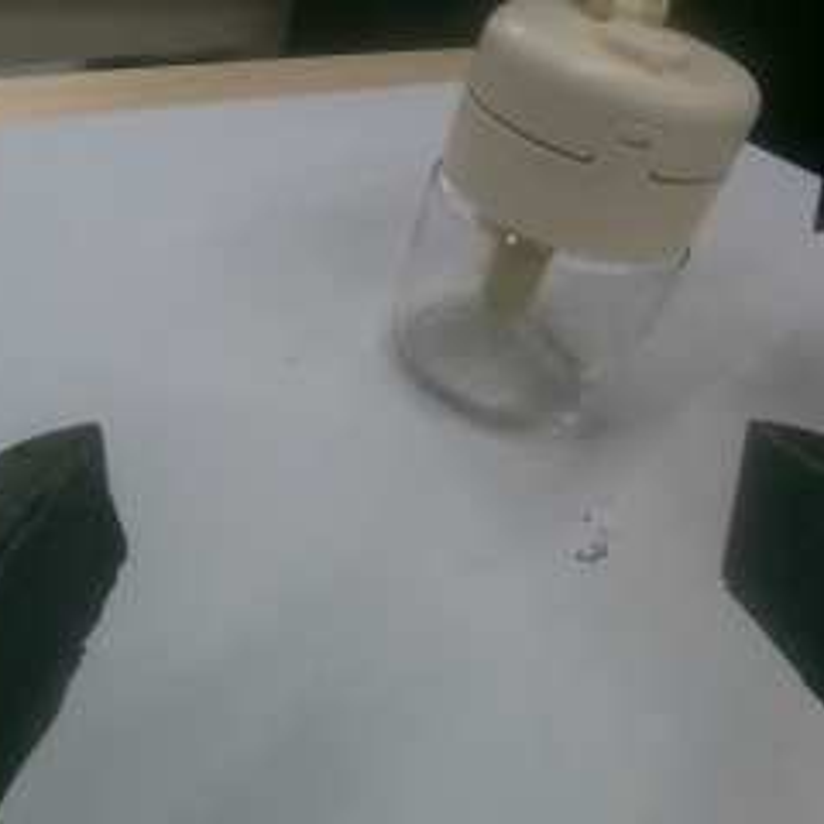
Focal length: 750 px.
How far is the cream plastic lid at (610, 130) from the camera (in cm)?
19.6
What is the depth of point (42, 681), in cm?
7.6
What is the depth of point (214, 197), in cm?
32.4
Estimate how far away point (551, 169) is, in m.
0.19
